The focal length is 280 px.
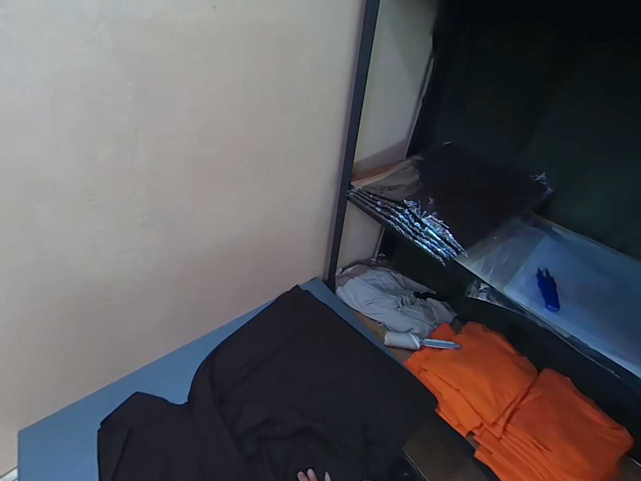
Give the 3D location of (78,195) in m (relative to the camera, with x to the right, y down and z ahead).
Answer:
(-0.377, -0.070, 0.439)

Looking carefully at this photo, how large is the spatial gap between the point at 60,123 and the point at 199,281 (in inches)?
15.19

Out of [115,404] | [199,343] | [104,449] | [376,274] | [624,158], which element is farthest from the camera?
[376,274]

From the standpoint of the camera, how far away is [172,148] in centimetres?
49.2

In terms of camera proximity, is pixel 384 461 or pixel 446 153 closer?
pixel 384 461

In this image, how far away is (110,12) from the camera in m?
0.344

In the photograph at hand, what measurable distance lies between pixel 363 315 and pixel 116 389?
71.9 centimetres

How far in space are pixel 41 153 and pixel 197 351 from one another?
1.945ft

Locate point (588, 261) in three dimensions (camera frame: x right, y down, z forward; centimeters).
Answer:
(51.4, 4.0, 54.0)

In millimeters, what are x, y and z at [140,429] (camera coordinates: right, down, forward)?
(-401, 421, 627)

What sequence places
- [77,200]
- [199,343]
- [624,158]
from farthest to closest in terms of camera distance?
[199,343] → [624,158] → [77,200]

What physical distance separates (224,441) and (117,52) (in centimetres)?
73.3

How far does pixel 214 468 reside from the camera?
58.6 cm

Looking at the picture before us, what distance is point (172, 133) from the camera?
47.9cm

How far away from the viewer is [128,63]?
38.4 centimetres

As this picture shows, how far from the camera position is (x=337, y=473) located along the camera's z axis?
1.952ft

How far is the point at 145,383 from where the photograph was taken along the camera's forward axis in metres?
0.706

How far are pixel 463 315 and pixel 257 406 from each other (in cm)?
75.9

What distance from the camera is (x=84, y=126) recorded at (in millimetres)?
394

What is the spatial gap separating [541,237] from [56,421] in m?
1.149

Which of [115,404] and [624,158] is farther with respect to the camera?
[115,404]

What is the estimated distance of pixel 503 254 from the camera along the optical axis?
0.543m

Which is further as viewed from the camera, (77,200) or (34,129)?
(77,200)
